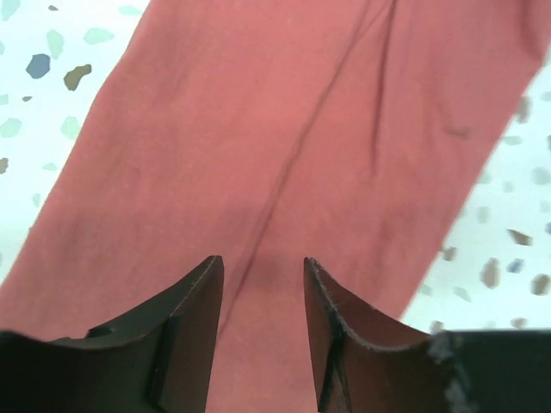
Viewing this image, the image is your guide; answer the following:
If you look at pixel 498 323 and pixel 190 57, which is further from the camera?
pixel 498 323

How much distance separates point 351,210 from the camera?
0.714 feet

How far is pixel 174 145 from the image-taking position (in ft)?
0.678

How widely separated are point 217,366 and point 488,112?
0.804 feet

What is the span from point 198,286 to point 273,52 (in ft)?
0.525

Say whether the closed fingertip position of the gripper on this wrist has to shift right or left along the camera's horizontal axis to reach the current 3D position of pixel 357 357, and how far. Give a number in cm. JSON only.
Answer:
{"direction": "right", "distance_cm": 1.9}

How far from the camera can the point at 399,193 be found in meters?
0.220

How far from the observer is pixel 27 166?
0.656 ft

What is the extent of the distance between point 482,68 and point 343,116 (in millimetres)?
100

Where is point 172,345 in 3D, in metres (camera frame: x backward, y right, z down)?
(-0.072, -0.024, 0.030)

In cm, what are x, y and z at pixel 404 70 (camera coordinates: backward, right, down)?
(-21.5, 7.9, -8.9)

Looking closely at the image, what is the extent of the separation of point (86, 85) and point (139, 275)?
0.120 metres

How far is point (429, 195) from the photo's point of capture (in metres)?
0.221

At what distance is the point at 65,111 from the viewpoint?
20.0cm

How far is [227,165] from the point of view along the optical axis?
0.688 feet

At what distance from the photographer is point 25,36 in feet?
0.645

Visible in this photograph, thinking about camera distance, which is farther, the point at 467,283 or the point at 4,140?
the point at 467,283

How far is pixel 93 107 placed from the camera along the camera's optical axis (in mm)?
201

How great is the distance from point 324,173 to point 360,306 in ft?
0.439

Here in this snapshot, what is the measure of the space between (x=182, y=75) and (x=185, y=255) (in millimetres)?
112

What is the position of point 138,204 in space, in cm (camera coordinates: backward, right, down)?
(-20.7, -8.8, -0.3)

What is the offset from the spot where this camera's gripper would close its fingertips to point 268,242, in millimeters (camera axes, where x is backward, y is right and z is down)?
(-66, 0, -3)

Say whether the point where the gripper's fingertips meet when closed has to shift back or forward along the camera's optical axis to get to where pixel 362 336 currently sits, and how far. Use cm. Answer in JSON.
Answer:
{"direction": "back", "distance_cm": 8.1}

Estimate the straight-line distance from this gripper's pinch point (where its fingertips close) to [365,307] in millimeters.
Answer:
66

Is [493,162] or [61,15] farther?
[493,162]
